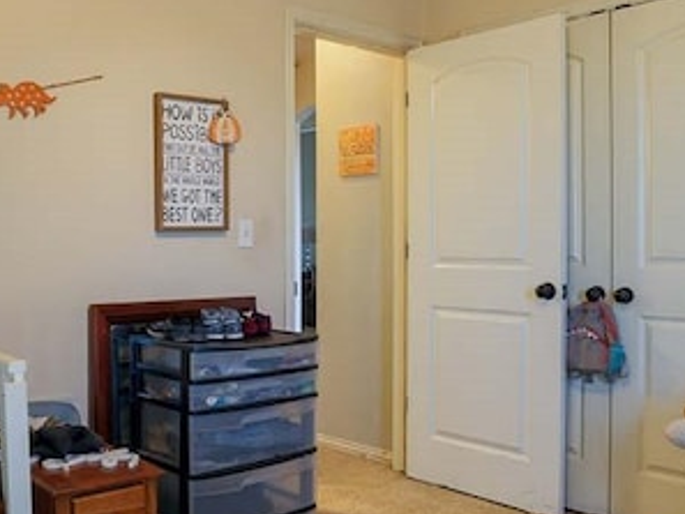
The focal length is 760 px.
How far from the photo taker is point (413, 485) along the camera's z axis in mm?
3554

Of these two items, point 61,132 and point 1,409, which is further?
point 61,132

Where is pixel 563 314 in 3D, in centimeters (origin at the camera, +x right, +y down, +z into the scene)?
(85, 22, 312)

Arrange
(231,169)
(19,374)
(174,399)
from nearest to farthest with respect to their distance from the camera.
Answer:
(19,374)
(174,399)
(231,169)

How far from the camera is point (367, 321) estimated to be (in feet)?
13.0

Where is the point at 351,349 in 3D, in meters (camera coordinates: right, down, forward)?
(0.03, 0.48, 4.06)

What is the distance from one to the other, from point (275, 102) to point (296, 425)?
133cm

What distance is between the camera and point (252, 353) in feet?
8.15

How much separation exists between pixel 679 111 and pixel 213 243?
1816 millimetres

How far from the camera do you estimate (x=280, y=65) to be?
10.3 feet

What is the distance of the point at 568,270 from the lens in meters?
3.28

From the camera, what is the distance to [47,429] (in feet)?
6.79

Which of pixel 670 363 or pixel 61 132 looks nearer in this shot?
pixel 61 132

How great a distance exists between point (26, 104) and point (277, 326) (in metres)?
1.35

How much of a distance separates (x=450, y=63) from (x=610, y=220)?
0.97 metres

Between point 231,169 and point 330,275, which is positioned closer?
point 231,169

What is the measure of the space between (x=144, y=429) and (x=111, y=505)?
0.72 meters

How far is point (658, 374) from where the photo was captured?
10.1 feet

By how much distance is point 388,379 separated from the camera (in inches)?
153

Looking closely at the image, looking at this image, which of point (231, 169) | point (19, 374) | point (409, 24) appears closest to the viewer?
point (19, 374)

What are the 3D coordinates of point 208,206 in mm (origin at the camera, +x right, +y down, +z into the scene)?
(-527, -198, 2917)

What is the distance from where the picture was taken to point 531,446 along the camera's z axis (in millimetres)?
3207

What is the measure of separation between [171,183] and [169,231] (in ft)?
0.60
